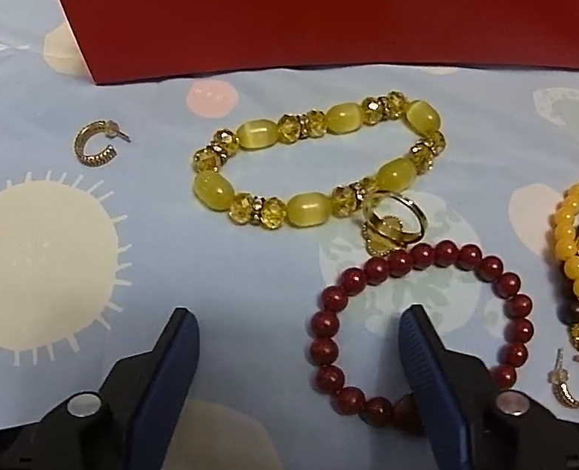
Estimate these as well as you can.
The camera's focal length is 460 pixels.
When the point at column 493, row 304 and the point at column 40, row 91 are compared by distance to the camera, the closer is the point at column 493, row 304.
The distance from the camera to the point at column 539, row 202 is 5.7 in.
The point at column 355, row 236 sits 5.5 in from the camera.
From the camera's viewpoint, the closer of the point at column 309, row 259 and the point at column 471, row 102 is the point at column 309, row 259.
Measured point to point, the point at column 355, row 236 and the point at column 471, row 102 are 3.0 in apart.
